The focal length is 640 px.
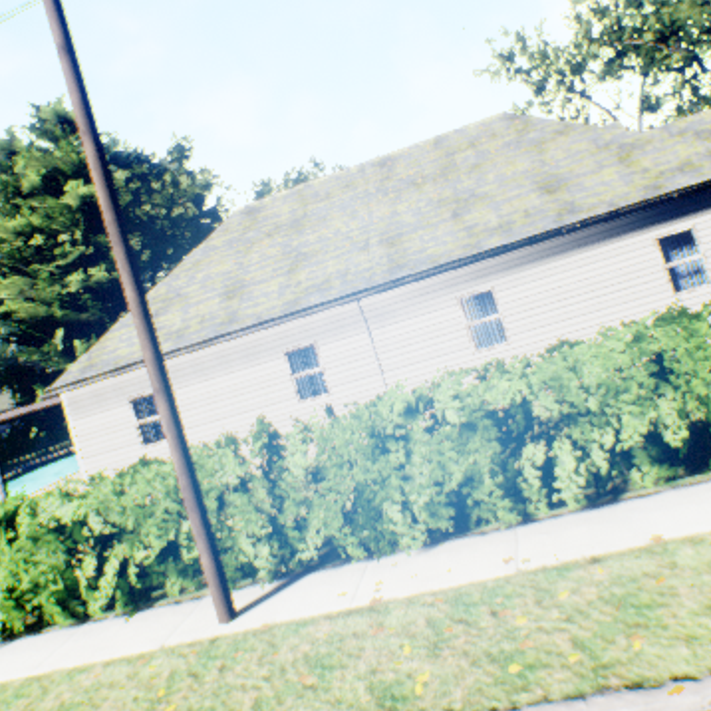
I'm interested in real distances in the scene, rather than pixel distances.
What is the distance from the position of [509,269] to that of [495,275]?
15.1 inches

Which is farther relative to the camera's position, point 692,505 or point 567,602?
point 692,505

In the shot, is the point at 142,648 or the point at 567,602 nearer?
the point at 567,602

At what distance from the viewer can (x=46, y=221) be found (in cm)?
4574

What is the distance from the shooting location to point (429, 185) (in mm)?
18992

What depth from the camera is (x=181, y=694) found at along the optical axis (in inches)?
251

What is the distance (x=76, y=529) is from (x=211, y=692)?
3.72m

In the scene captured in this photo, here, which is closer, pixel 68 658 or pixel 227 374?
pixel 68 658

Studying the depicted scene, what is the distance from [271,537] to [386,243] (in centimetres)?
1125

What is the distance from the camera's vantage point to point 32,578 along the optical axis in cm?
919

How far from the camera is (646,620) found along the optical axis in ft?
16.7

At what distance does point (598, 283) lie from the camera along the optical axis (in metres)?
15.7

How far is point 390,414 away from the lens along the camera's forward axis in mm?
7809

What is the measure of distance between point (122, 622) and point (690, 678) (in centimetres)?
677

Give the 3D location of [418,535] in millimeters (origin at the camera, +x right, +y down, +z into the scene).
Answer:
(730, 1996, 7713)

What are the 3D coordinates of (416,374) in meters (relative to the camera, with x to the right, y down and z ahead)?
(1.62, 0.37, 17.08)

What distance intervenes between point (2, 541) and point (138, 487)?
223 cm

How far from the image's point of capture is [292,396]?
17946 mm

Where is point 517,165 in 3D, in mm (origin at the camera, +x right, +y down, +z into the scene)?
(4753, -5624, 17916)

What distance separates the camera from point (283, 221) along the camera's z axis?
2095cm

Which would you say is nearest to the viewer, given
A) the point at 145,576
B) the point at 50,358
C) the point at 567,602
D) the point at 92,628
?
the point at 567,602

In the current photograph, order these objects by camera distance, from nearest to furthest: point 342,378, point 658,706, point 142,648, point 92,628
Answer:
point 658,706
point 142,648
point 92,628
point 342,378

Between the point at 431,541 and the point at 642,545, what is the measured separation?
8.21 feet
